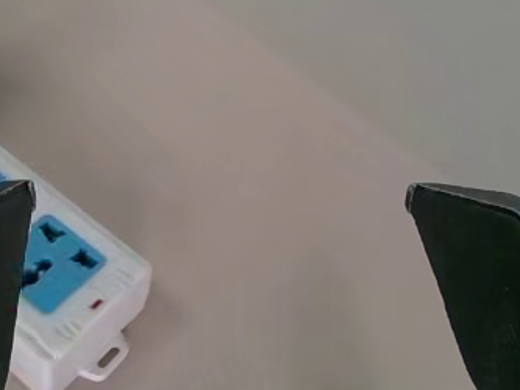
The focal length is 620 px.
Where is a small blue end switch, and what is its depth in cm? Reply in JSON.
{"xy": [61, 261], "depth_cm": 23.2}
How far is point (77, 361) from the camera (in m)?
0.219
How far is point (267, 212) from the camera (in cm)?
31.4
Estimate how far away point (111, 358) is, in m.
0.245
